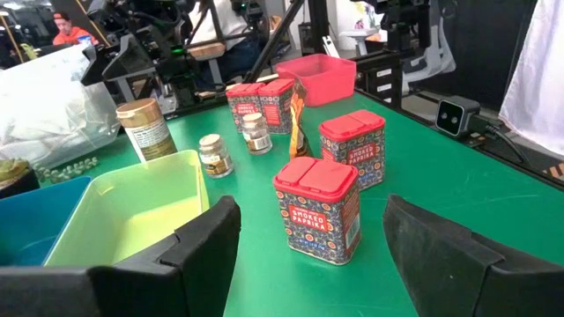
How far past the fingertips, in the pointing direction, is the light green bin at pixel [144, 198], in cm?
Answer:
22.0 centimeters.
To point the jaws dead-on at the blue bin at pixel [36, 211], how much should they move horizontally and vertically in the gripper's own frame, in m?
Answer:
Left 0.312 meters, then down 0.119 meters.
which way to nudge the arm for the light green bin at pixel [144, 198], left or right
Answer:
Left.
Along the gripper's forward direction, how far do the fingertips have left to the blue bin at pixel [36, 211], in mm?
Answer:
204 millimeters.
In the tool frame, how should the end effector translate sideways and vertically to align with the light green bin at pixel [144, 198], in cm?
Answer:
Left 18.6 centimeters, then down 10.9 centimeters.
